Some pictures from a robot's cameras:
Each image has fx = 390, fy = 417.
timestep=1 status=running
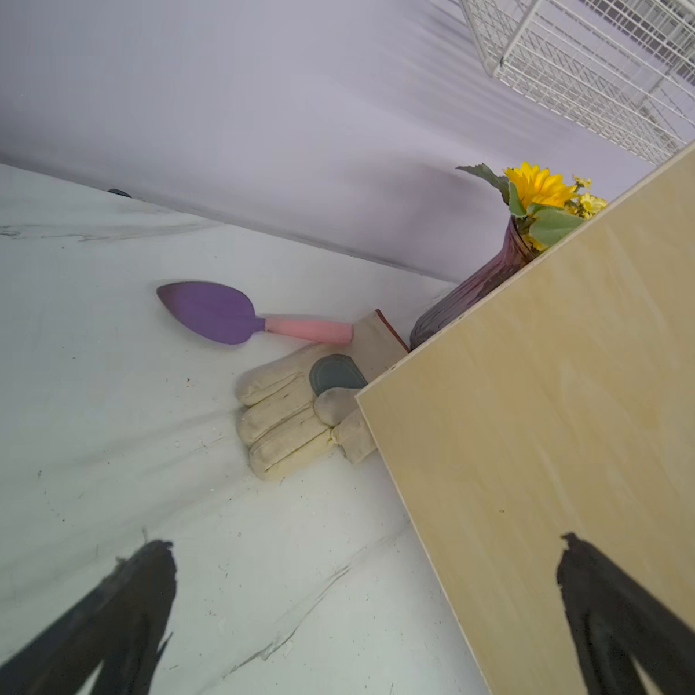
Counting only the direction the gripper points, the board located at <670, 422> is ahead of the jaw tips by 9.9 centimeters.
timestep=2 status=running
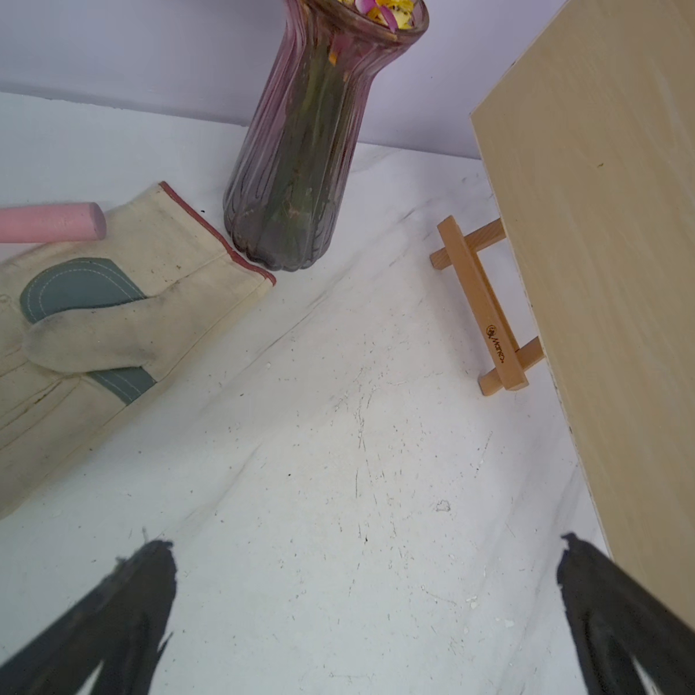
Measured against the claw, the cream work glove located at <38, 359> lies left.
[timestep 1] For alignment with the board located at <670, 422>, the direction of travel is right.
